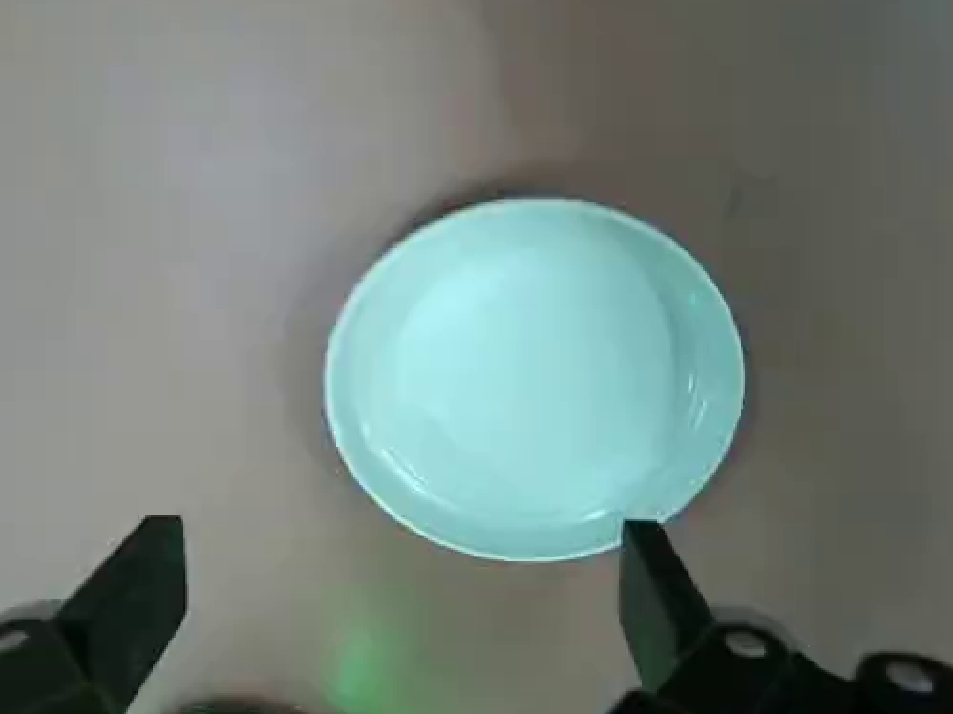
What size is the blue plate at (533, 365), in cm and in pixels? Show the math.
Actual span ≈ 19.4 cm
Edge pixels: (325, 379), (743, 379)
Apparent span = 743 - 325 = 418 px
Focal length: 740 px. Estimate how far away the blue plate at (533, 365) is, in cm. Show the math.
Depth = focal length * actual span / apparent span = 740 * 19.4 / 418 = 34.3 cm
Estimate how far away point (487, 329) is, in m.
0.352
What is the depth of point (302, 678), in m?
0.455
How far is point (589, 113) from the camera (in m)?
0.317
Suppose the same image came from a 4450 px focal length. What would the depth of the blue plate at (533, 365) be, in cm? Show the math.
Depth = focal length * actual span / apparent span = 4450 * 19.4 / 418 = 206.5 cm
